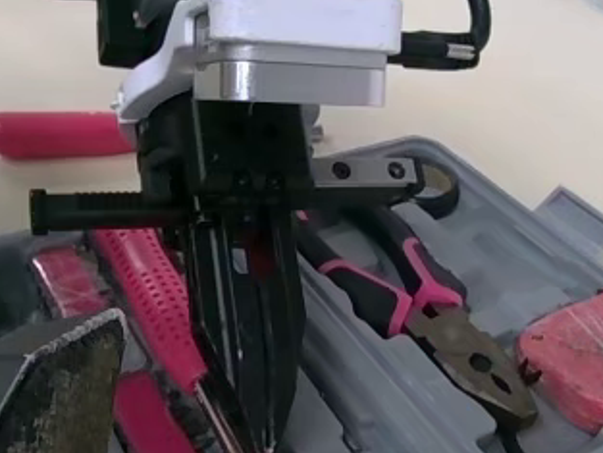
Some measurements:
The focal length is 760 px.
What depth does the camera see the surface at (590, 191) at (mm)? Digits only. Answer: 399
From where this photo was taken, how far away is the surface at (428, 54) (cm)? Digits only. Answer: 20.3
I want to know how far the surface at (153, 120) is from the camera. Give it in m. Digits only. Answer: 0.234
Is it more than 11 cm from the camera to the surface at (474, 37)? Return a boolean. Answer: true
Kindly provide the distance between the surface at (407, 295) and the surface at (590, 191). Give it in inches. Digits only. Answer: 6.3
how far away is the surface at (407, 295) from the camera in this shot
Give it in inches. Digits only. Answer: 11.5
